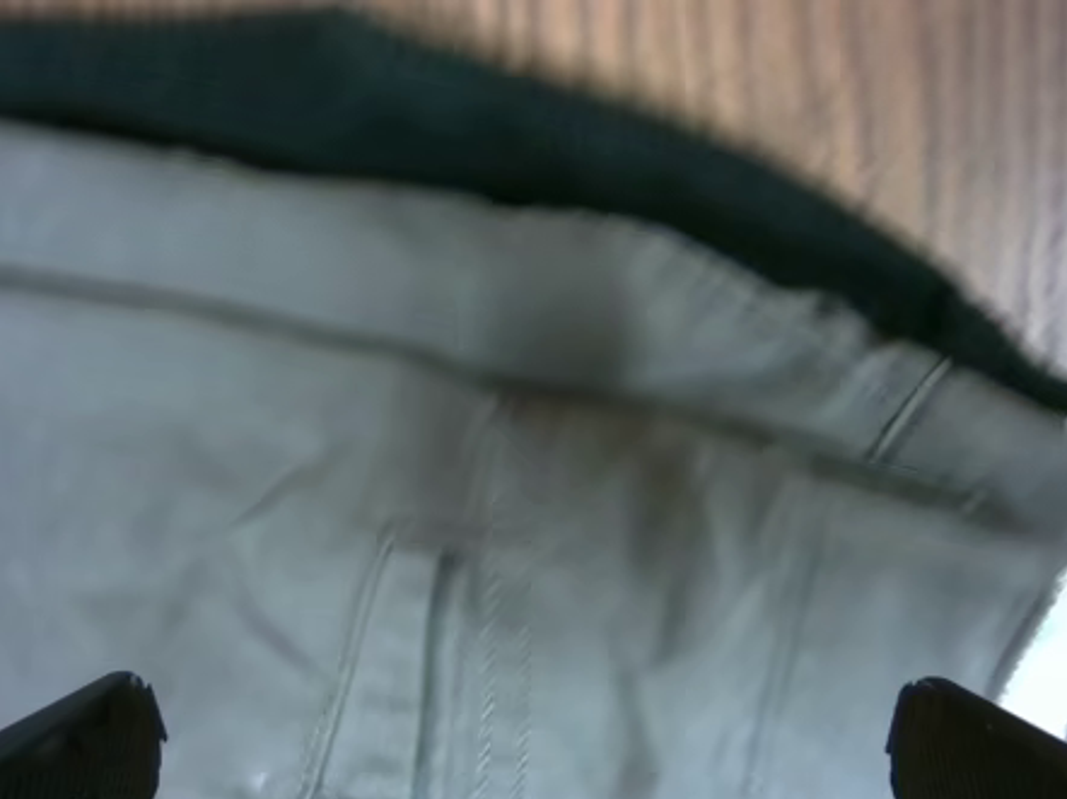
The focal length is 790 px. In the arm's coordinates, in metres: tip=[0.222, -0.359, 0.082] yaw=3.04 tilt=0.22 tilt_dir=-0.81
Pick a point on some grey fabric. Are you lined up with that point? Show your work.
Grey fabric: pixel (522, 522)
Spot straight below the gripper: (576, 524)
Offset right in the image: about -0.011 m
Offset up in the image: about -0.001 m
Image right, in the arm's axes = (cos(yaw), sin(yaw)) = (cos(3.04), sin(3.04)) = (-0.995, 0.101)
Image up, in the arm's axes = (-sin(yaw), cos(yaw)) = (-0.101, -0.995)
Move = offset right * image right + offset up * image up = -0.011 * (-0.995, 0.101) + (-0.001) * (-0.101, -0.995) = (0.011, 0.000) m
Goal = tip + move = (0.222, -0.359) + (0.011, 0.000) = (0.233, -0.359) m
Length of the move = sqrt(0.011^2 + 0.000^2) = 0.011 m
Lined up (within 0.02 m)? 0.011 < 0.02, so yes
